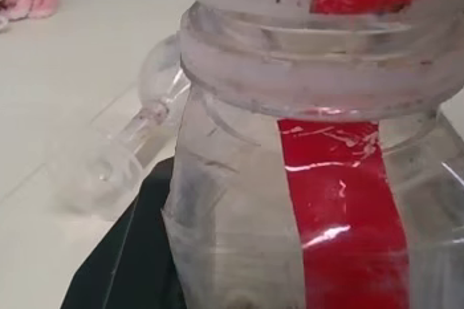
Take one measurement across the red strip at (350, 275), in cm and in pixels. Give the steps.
True span: about 1.1 cm
Endpoints: (305, 280), (407, 269)
Span in pixels = sqrt((407 - 305)^2 + (280 - 269)^2) = 103 px
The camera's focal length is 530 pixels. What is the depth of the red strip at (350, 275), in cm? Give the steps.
Depth = focal length * true span / span in pixels = 530 * 1.1 / 103 = 5.7 cm
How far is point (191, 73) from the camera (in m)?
0.066
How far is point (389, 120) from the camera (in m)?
0.061
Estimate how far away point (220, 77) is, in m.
0.061
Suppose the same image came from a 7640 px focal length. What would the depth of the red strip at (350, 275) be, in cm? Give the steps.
Depth = focal length * true span / span in pixels = 7640 * 1.1 / 103 = 81.6 cm
